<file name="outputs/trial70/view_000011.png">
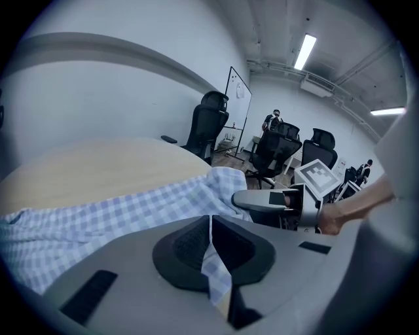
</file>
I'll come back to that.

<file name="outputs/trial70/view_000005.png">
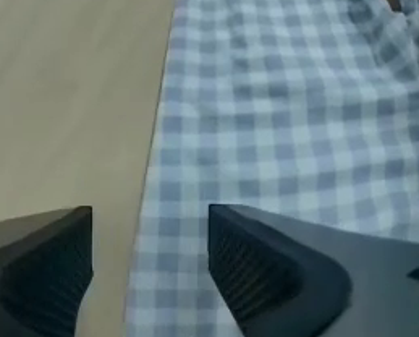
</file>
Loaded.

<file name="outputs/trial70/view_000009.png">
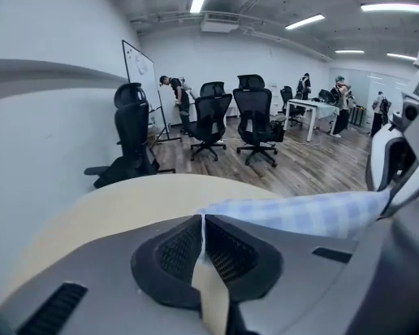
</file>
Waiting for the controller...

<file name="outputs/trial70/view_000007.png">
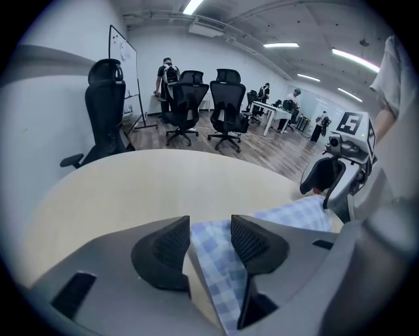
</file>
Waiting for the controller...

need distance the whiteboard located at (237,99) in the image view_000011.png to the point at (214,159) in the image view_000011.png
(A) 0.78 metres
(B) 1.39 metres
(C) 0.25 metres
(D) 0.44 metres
B
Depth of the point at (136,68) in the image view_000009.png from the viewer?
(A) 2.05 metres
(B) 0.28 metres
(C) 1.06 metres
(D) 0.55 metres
C
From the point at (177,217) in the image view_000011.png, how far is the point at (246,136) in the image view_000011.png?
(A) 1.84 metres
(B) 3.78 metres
B
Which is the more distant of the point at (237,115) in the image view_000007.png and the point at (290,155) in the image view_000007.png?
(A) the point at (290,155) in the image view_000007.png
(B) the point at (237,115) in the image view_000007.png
A
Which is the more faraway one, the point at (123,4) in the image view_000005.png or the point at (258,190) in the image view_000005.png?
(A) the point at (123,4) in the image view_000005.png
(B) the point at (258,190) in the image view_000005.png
A
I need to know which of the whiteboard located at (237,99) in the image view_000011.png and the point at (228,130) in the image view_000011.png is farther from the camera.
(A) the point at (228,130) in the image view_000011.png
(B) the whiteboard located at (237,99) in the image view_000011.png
A
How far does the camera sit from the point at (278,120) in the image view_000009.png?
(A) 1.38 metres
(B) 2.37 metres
A
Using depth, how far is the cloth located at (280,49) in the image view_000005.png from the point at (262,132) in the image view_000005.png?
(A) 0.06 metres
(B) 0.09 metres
A
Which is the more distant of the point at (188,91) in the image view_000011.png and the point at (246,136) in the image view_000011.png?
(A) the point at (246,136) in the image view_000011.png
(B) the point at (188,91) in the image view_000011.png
A
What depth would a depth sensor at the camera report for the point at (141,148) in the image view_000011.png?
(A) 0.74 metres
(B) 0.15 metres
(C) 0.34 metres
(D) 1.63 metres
C
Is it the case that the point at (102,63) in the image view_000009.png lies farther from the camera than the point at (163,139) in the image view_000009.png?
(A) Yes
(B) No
B
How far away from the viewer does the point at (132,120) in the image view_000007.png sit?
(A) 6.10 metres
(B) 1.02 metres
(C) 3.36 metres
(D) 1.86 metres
D
